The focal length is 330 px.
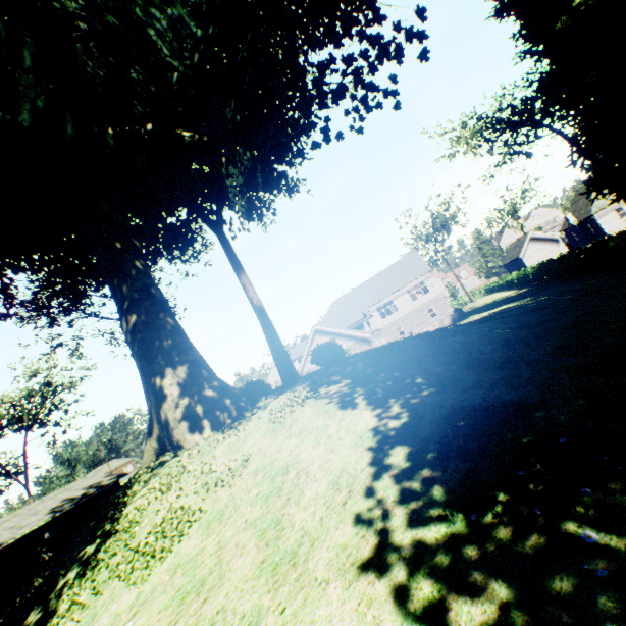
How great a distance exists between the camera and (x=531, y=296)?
26.9 m

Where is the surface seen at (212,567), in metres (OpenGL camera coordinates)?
(-1.50, -3.80, -4.95)

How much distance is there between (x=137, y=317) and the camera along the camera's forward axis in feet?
38.7

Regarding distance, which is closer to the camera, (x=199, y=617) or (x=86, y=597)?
(x=199, y=617)

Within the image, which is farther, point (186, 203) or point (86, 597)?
point (186, 203)

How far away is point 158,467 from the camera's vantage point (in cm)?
1094

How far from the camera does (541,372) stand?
19.5 ft

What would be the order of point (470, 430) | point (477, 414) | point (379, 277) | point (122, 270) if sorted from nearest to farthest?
1. point (470, 430)
2. point (477, 414)
3. point (122, 270)
4. point (379, 277)

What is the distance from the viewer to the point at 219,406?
11731 millimetres

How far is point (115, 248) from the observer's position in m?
12.0

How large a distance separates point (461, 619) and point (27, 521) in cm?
4175

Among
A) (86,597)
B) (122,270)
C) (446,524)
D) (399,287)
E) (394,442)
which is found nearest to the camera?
(446,524)

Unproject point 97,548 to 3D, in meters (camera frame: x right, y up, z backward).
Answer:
(-5.10, -5.56, -7.88)

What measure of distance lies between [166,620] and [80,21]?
13.1 m

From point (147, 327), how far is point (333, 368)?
707 cm

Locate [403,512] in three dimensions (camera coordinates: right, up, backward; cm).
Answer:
(112, -246, -404)

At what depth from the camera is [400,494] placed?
4372 mm

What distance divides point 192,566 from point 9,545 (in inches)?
1410

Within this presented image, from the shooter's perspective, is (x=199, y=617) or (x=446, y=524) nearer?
(x=446, y=524)

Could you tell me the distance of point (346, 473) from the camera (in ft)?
18.5

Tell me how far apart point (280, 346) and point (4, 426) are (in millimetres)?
46076

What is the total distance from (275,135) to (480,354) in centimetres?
1301

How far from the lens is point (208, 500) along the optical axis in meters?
6.98
